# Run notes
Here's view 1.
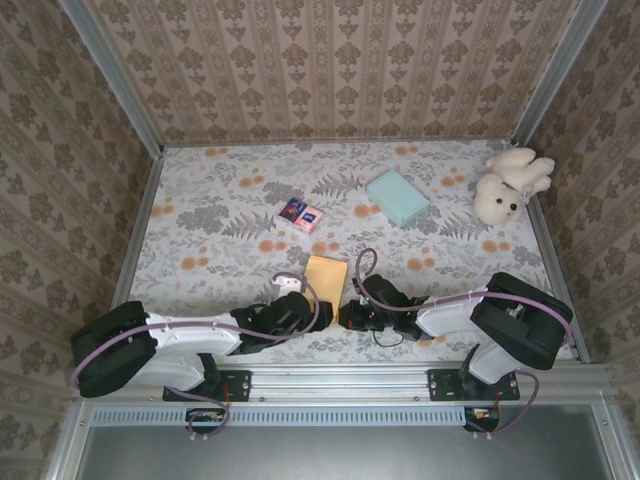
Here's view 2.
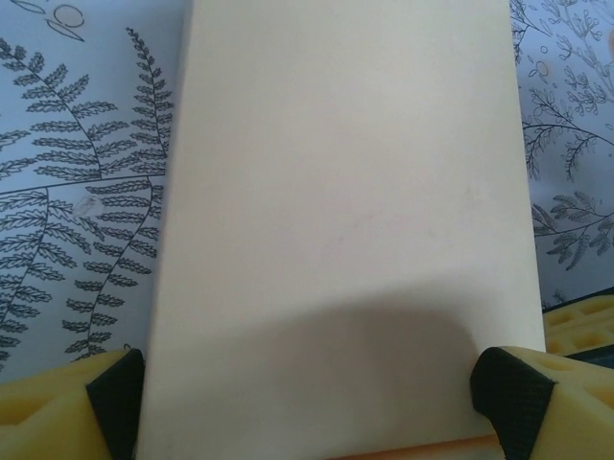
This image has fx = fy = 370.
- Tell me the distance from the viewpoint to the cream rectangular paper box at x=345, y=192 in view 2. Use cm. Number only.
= 10.0
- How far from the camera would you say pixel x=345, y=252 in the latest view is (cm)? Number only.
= 9.7
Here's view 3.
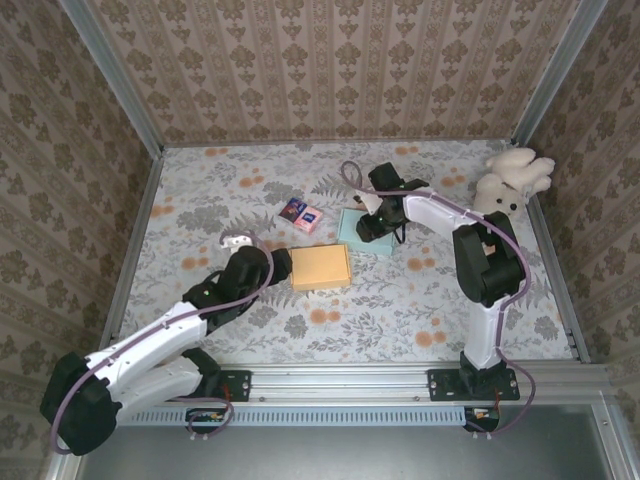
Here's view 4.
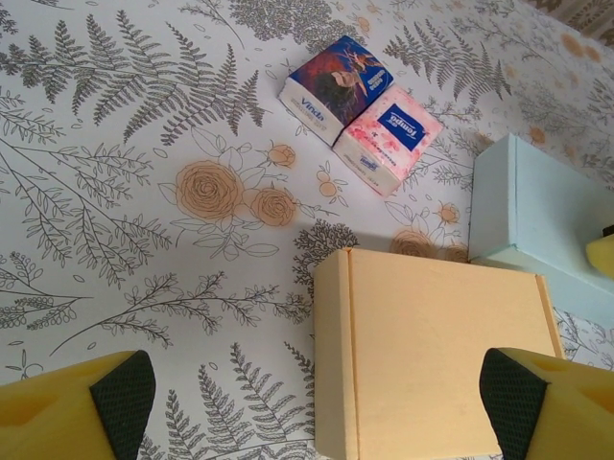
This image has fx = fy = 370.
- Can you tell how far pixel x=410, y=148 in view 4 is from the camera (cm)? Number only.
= 26.2
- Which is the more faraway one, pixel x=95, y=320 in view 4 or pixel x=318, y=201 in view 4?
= pixel x=318, y=201 in view 4
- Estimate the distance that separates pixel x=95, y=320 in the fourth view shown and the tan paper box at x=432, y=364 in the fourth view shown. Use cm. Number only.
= 17.1
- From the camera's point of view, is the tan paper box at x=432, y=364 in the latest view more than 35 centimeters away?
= no
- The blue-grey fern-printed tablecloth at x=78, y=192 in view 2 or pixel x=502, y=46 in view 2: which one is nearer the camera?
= blue-grey fern-printed tablecloth at x=78, y=192 in view 2
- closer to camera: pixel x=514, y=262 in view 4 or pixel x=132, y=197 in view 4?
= pixel x=132, y=197 in view 4
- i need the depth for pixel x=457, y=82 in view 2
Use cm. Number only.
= 11.7
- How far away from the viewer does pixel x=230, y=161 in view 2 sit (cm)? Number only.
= 9.3
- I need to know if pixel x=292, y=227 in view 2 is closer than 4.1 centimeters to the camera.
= no
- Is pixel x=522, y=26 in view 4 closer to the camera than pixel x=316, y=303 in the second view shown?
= no
